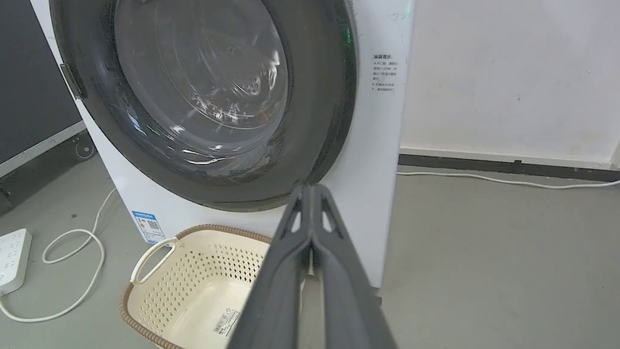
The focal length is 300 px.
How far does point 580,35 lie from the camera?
2.405ft

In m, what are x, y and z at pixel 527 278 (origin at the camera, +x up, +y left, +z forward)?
(-0.233, -0.486, 0.653)

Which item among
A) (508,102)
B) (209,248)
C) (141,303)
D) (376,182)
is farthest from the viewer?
(508,102)

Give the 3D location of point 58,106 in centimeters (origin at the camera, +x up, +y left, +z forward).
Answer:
(26.2, 96.8, 108.6)

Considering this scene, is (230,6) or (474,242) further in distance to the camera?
(474,242)

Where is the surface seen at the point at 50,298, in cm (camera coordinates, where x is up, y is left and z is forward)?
(-30.3, 63.4, 68.0)

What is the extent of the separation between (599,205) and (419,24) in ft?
2.37

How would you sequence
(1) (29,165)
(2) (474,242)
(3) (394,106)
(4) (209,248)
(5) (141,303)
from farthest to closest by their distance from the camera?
(1) (29,165)
(2) (474,242)
(4) (209,248)
(5) (141,303)
(3) (394,106)

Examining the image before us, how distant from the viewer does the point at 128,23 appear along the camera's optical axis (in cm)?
45.2

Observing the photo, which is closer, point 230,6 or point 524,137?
point 230,6

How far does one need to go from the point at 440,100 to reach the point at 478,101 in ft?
0.35

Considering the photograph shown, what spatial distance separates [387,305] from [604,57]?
85.0 cm

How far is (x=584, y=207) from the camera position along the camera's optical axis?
2.693ft

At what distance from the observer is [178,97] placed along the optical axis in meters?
0.53

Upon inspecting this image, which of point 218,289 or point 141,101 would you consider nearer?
point 141,101

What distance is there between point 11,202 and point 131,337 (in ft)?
2.79

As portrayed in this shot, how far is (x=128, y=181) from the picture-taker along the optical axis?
2.111 feet

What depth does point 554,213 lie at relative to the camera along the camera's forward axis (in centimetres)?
81.0

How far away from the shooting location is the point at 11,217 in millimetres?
959

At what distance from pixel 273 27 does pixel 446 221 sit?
67.9cm

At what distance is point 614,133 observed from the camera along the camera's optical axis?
33.18 inches

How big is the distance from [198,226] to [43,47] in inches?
38.87

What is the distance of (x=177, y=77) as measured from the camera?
50.4 centimetres
